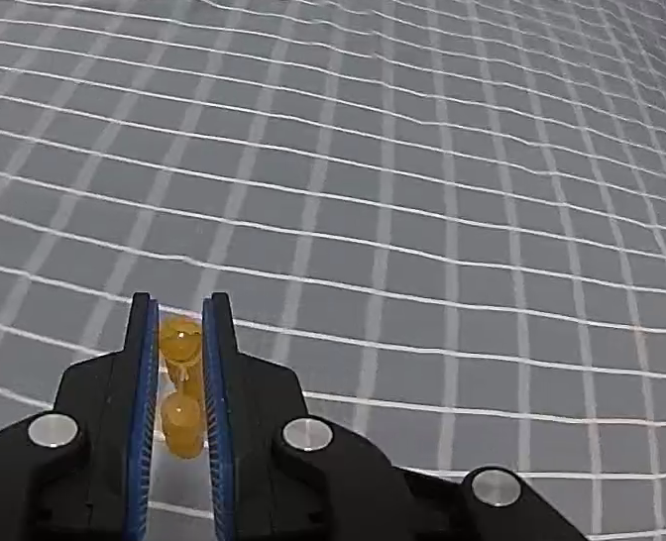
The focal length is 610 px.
For this image, determine the depth of the point at (663, 8). No need to be exact. Tell me briefly.
=> Roughly 754 mm from the viewpoint.
What's the depth of the point at (336, 45) in this frame? No need to be exact. Tell me briefly.
=> 538 mm or so.
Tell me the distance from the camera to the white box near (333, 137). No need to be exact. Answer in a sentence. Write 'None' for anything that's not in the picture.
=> None
i need the depth for the grey checked bed near (269, 72)
No need to be exact. Tell me briefly. Write 'None' for anything that's not in the picture.
=> 489 mm or so.
